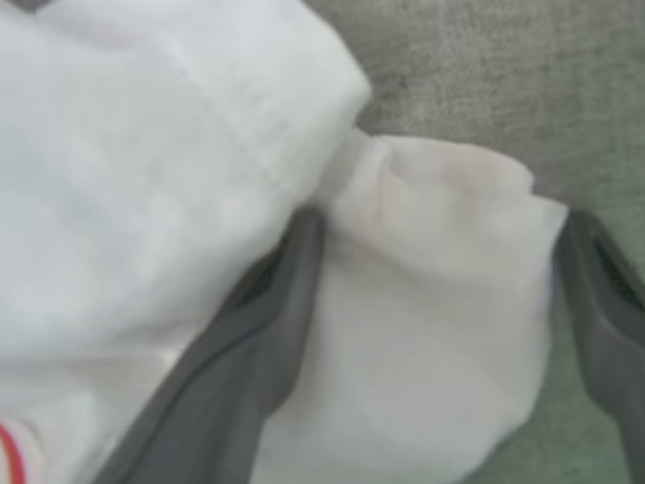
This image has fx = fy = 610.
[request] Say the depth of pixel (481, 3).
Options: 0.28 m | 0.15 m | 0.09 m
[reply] 0.09 m
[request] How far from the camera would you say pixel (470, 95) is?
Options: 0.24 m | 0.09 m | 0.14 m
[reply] 0.09 m
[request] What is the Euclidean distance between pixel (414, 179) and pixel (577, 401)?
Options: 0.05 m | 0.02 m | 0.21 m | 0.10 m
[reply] 0.05 m
